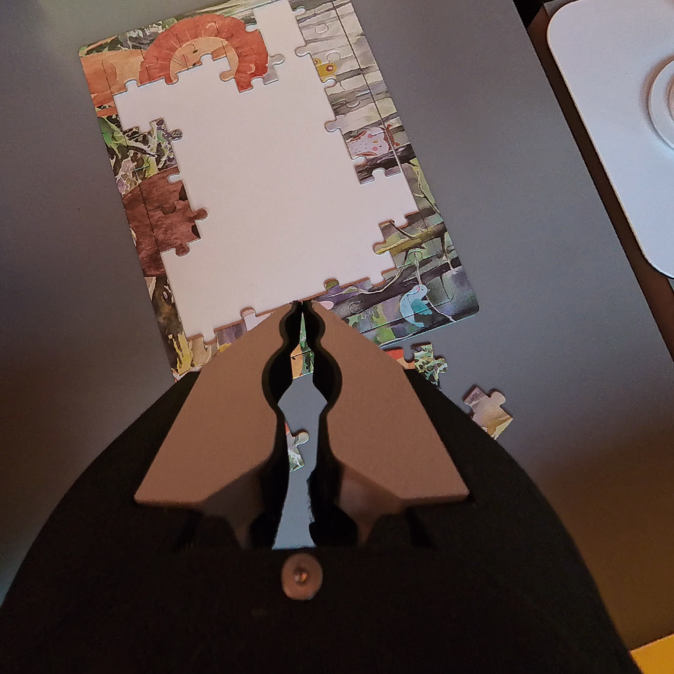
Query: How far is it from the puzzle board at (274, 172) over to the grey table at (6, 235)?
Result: around 20 cm
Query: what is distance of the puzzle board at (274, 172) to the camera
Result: around 25 cm
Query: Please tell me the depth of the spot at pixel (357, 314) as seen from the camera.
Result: around 24 cm
